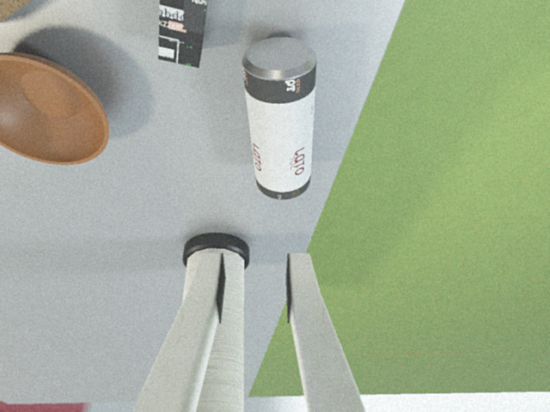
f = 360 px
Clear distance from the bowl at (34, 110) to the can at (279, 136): 11.1 cm
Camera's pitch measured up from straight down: 51 deg
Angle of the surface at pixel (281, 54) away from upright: 0 deg
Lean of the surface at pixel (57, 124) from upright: 55 deg
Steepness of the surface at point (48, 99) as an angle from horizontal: 0 deg
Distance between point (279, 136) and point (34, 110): 21.2 cm
